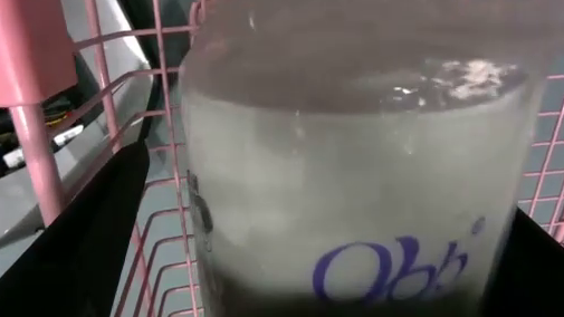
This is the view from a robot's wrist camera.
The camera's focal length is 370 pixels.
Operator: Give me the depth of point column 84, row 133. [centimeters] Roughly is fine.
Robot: Close to 58 cm.
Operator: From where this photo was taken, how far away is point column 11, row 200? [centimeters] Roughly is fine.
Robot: Maybe 59 cm.
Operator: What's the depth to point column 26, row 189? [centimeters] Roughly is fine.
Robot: That's 59 cm.
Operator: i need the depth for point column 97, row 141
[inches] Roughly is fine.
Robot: It's roughly 23 in from the lens.
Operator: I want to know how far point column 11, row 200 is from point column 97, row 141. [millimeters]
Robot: Looks like 188 mm.
